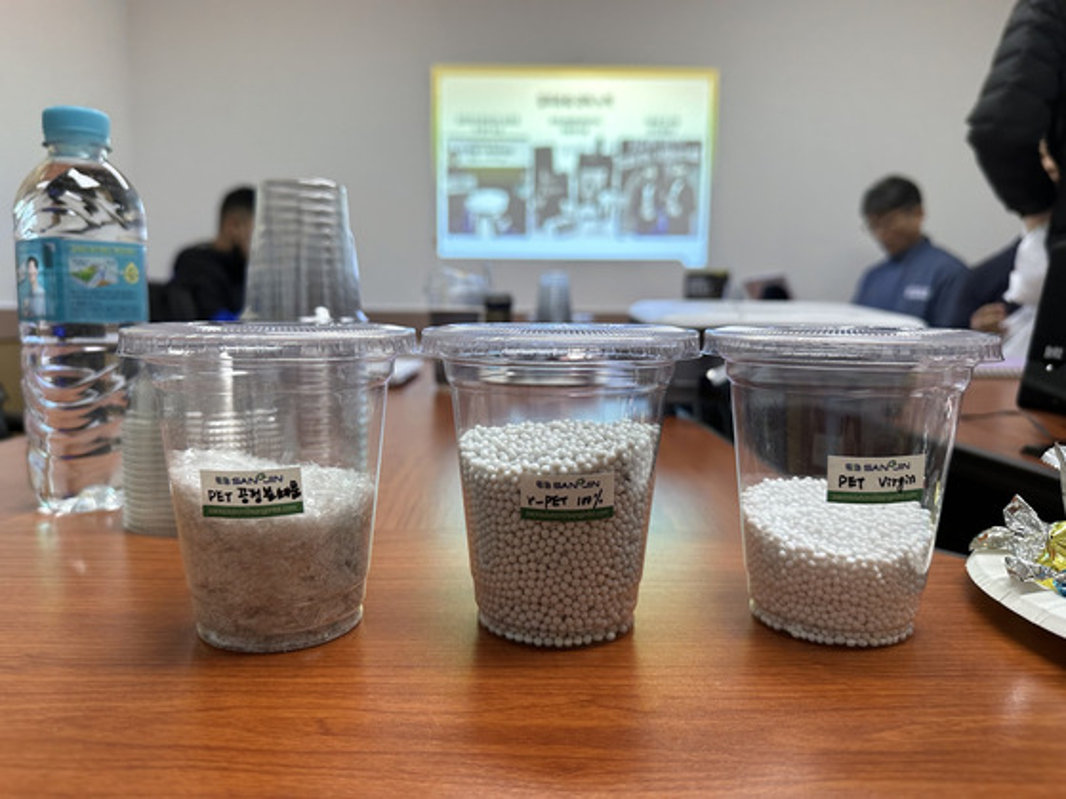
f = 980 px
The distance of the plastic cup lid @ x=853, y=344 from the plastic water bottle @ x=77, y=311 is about 0.34 meters.
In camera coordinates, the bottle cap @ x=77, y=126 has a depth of 0.45 meters.
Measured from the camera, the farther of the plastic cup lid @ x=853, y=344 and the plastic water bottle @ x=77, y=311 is the plastic water bottle.
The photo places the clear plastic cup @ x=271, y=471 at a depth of 0.32 meters.
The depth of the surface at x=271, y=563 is 0.33 meters.
